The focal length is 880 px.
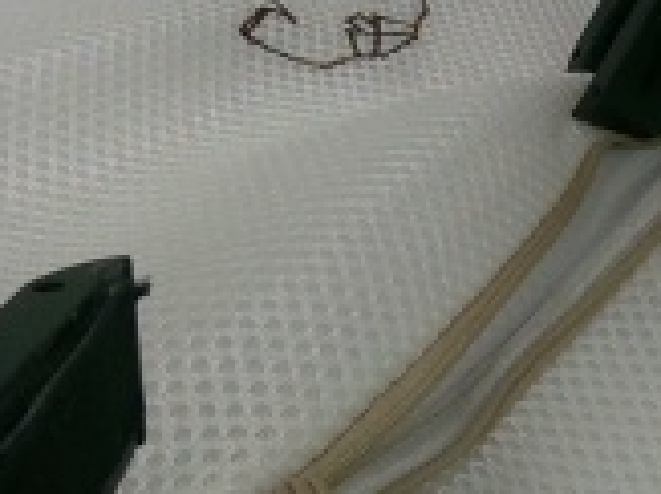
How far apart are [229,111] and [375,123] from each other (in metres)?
0.04

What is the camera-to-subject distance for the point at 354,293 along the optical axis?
0.17 meters

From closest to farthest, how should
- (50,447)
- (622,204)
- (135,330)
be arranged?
(50,447) < (135,330) < (622,204)

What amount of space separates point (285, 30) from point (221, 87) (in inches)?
1.16

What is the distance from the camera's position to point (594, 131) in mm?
217

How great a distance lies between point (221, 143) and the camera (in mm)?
215

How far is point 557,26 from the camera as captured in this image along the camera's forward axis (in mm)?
258

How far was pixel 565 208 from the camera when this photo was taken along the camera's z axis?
0.657 ft

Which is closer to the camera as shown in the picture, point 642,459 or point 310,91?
point 642,459

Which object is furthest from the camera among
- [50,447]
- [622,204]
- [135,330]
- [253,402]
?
[622,204]

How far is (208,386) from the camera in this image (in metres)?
0.16

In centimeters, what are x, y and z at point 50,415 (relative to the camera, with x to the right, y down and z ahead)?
(-2.4, 1.4, 7.7)

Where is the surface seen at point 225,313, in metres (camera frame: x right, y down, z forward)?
(-0.020, 0.013, 0.168)

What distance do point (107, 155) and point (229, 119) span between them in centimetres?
3.1

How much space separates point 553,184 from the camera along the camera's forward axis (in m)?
0.20

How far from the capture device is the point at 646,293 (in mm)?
189

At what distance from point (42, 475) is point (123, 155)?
0.467ft

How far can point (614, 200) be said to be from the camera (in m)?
0.21

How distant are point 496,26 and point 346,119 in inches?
2.52

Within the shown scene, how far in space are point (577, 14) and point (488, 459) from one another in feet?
0.52

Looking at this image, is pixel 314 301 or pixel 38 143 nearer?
pixel 314 301

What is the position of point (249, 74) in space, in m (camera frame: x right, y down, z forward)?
(-0.021, -0.045, 0.234)

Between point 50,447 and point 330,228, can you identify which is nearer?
point 50,447
